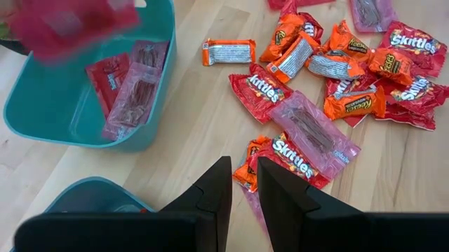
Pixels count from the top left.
- Moving the red packet near x=330, y=150 the greatest distance sideways to touch a side border, which border, left or right, would it touch?
[a] right
[b] left
- [b] left
- If a plate must go to the left of both the red pack near x=404, y=38 and the red packet near x=330, y=150 in the image, which one must it go beside, the red packet near x=330, y=150 or the red pack near x=404, y=38?
[a] the red packet
[b] the red pack
- [a] the red packet
- If the hand sits mid-frame, which side of it, right or left, has less room to spare because of the orange candy near x=358, y=103?
[a] left
[b] right
- [b] right
- If the image gets a direction arrow showing which way the orange candy near x=358, y=103 must move to reach the gripper, does it point right or left?
[a] left
[b] right
- [a] left
- In a coordinate system for this image where y increases upward, would the orange candy near x=358, y=103 get a lower y value than the red packet near x=330, y=150?
[a] no
[b] yes
- [a] no
